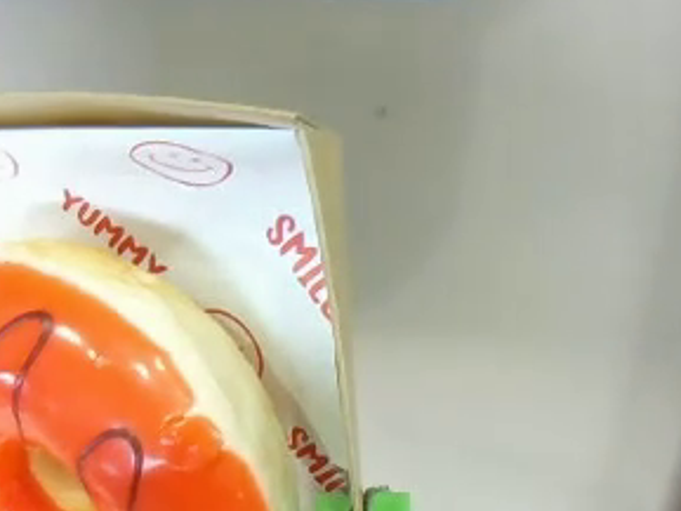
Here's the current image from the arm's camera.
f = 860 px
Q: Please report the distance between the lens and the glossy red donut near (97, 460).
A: 13.0cm
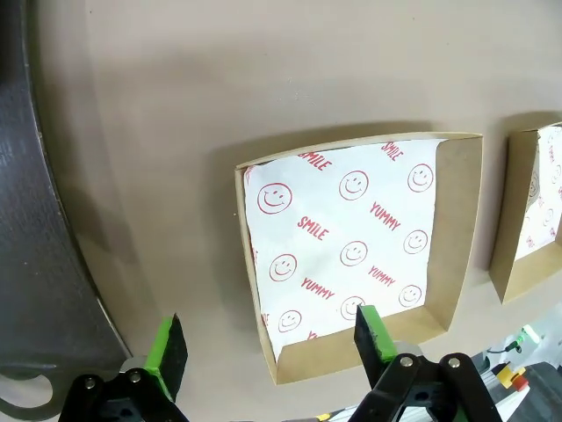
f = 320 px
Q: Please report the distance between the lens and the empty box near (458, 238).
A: 18.1cm
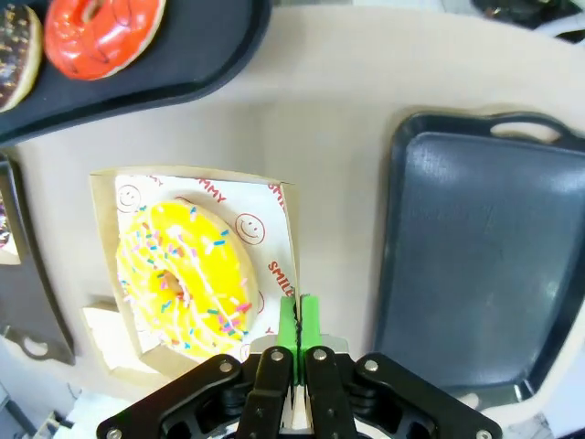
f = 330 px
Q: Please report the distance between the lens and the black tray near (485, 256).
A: 32.0cm
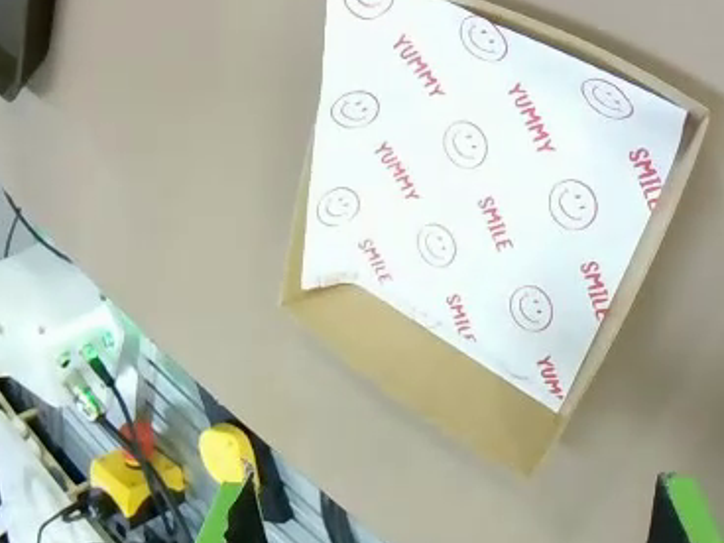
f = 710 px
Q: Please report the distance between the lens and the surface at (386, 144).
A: 25.9cm
